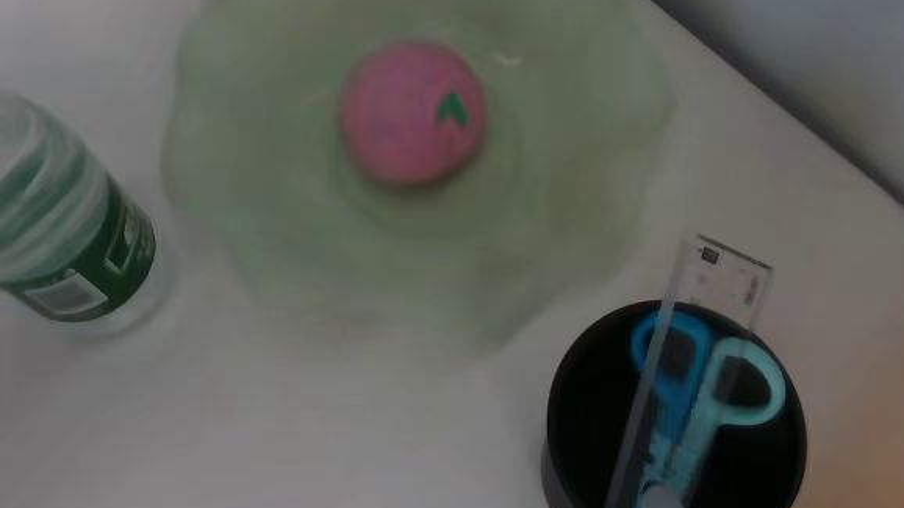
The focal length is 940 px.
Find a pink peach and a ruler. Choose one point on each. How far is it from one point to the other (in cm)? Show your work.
Pink peach: at (413, 110), depth: about 40.8 cm
Ruler: at (678, 371), depth: about 31.8 cm
Difference in the image plane: about 13.5 cm
Depth difference = 40.8 - 31.8 = 9.0 cm
Distance = sqrt(difference in the image plane^2 + depth difference^2) = sqrt(13.5^2 + 9.0^2) = 16.2 cm
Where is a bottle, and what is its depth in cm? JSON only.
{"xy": [61, 213], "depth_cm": 33.6}
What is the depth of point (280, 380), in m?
0.413
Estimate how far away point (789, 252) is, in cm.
43.9
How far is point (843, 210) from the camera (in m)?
0.448
